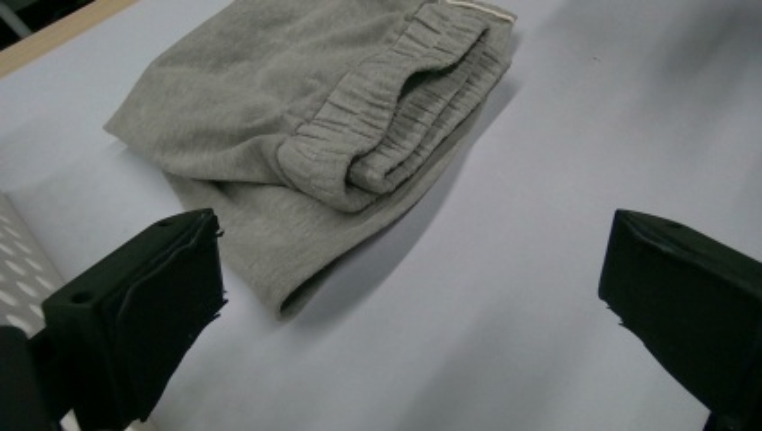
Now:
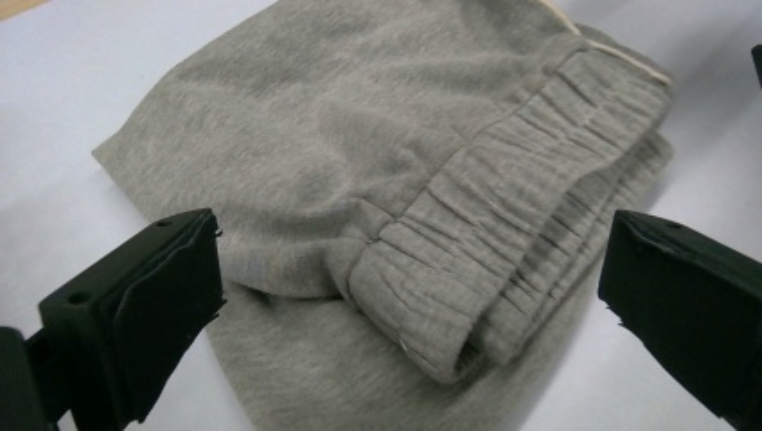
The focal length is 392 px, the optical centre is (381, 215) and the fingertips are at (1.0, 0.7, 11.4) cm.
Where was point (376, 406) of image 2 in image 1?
[306, 238]
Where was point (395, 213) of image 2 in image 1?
[307, 118]
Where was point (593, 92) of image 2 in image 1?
[438, 25]
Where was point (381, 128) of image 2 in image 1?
[298, 72]
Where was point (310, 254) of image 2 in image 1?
[250, 145]
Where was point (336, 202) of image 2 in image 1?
[268, 116]
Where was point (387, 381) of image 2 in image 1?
[313, 225]
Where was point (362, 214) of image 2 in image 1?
[285, 122]
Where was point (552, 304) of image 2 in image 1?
[420, 160]
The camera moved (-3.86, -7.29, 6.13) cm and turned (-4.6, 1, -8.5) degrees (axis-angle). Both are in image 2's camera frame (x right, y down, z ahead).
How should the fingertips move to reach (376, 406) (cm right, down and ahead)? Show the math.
Same point in image 1: (306, 238)
Lens distortion: small
Without the rotation = (306, 238) rotated by (4.6, -1, 8.5) degrees = (299, 195)
Shift in y = 195 − 406 = -211 px
Pixels from centre = 195 − 215 = -20 px
Depth = (focal length × move down − pixels from centre × move ahead) / shift = (392 × (-7.29) − (-20) × 6.13) / (-211) = (-2857.68 − (-122.6)) / (-211) = -2735.08 / (-211) = 13.0 cm
Right of the camera = (x − centre x) × depth / focal length = (376 − 381) × 13.0 / 392 = -0.2 cm
Down from the camera = (y − centre y) × depth / focal length = (406 − 215) × 13.0 / 392 = 6.3 cm
Offset = (right, down, depth) − fingertips = (-0.2, 6.3, 13.0) − (1.0, 0.7, 11.4) = (-1.2, 5.6, 1.6) cm
Between the fingers? no
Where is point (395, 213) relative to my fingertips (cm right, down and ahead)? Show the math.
Same point in image 1: (307, 118)
Lens distortion: small
Without the rotation = (307, 118) rotated by (4.6, -1, 8.5) degrees = (316, 73)
Shift in y = 73 − 213 = -140 px
Pixels from centre = 73 − 215 = -142 px
Depth = (focal length × move down − pixels from centre × move ahead) / shift = (392 × (-7.29) − (-142) × 6.13) / (-140) = (-2857.68 − (-870.46)) / (-140) = -1987.22 / (-140) = 14.2 cm
Right of the camera = (x − centre x) × depth / focal length = (395 − 381) × 14.2 / 392 = 0.5 cm
Down from the camera = (y − centre y) × depth / focal length = (213 − 215) × 14.2 / 392 = -0.1 cm
Offset = (right, down, depth) − fingertips = (0.5, -0.1, 14.2) − (1.0, 0.7, 11.4) = (-0.5, -0.8, 2.8) cm
Between the fingers? no
